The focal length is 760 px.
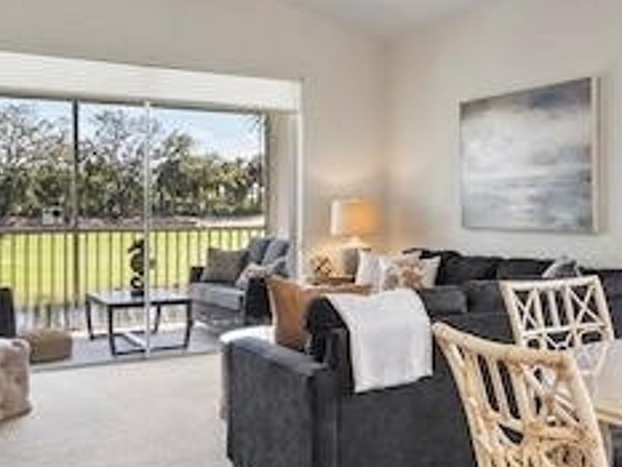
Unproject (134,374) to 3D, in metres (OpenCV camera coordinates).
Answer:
(-1.20, 1.04, 6.14)

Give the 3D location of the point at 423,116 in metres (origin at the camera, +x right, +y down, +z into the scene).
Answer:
(1.04, -1.07, 6.81)

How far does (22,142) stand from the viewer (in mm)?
6785

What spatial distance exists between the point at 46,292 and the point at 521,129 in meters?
4.22

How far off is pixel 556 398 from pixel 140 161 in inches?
232

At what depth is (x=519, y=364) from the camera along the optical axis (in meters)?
1.45

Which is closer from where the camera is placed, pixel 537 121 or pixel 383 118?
pixel 537 121

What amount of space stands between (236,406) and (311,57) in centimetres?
427

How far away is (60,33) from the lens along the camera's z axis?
6.42 m

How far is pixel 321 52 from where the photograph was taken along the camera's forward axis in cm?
720

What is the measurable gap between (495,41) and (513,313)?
12.3 feet

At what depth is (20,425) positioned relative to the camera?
4.93 meters

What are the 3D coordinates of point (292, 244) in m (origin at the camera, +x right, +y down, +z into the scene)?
(-0.10, 0.09, 7.19)

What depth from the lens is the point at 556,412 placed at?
56.7 inches

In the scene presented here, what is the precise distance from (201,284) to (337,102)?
205 centimetres

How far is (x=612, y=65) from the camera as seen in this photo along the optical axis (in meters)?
4.55

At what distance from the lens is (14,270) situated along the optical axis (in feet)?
22.7

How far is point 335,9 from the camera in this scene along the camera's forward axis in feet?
22.7

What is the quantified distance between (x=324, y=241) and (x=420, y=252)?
1.25 m
